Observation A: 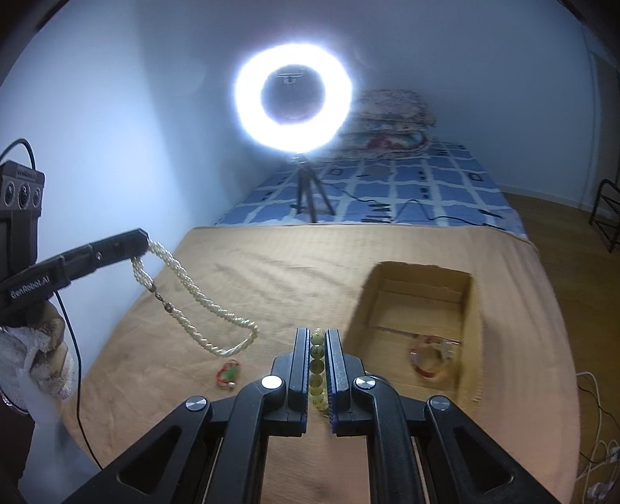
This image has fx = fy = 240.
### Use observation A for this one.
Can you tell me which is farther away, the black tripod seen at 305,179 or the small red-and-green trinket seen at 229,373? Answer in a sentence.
The black tripod, it's more distant.

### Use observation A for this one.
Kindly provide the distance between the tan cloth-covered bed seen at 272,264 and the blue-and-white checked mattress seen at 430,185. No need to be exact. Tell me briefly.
Estimated: 61 centimeters.

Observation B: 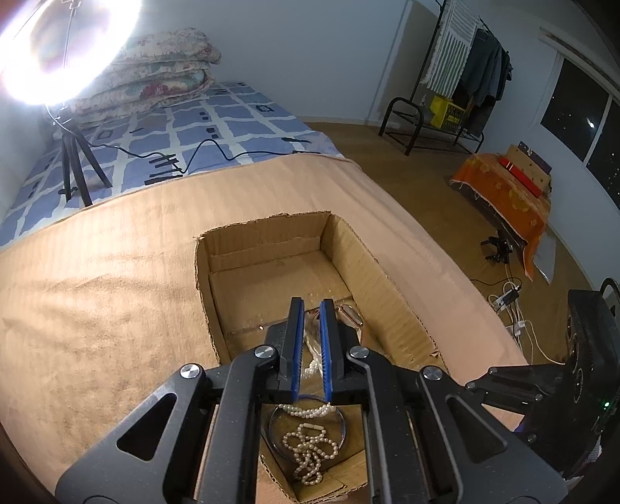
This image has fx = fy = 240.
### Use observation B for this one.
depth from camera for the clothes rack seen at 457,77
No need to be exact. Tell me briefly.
136 centimeters, roughly.

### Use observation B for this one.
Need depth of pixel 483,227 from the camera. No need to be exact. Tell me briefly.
About 117 centimeters from the camera.

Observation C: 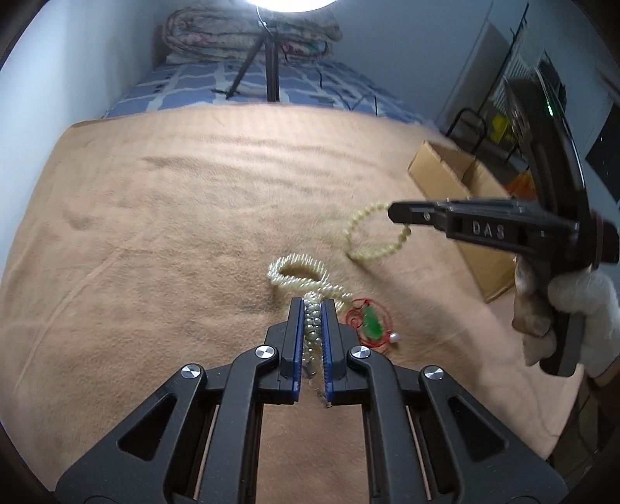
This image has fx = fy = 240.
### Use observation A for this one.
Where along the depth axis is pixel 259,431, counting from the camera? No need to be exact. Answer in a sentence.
The camera is 5 centimeters from pixel 259,431.

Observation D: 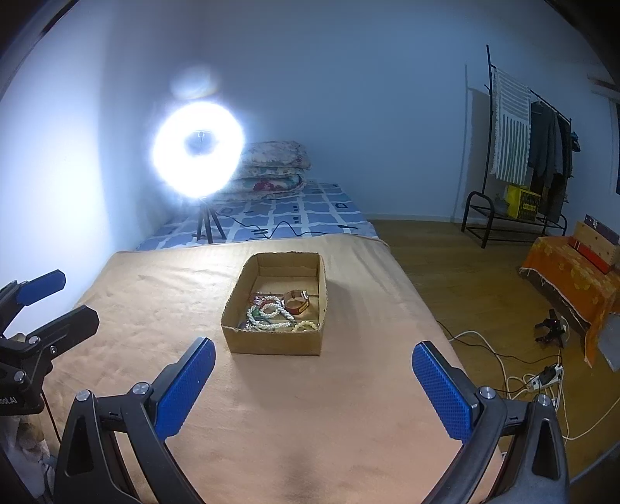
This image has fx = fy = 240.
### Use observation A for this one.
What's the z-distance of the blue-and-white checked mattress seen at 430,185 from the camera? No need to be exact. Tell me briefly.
Roughly 76 centimeters from the viewpoint.

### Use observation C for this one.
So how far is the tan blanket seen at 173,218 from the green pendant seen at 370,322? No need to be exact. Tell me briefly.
Close to 20 centimeters.

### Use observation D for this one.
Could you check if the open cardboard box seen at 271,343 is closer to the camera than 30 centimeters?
nope

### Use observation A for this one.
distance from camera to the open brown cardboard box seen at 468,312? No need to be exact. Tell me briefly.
Around 30 centimeters.

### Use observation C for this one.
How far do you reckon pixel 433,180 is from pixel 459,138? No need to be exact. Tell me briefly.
~221 centimeters

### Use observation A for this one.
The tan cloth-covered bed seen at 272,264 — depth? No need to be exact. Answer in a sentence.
The camera is 54 centimeters from the tan cloth-covered bed seen at 272,264.

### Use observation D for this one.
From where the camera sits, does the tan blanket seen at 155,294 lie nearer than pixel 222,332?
nope

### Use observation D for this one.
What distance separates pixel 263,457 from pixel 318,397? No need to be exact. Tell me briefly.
Just about 12 centimeters.

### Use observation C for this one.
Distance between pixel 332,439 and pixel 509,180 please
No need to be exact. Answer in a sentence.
The distance is about 264 centimeters.

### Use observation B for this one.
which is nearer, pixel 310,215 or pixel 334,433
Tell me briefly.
pixel 334,433

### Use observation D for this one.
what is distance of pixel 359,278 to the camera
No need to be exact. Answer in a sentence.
Its depth is about 59 centimeters.

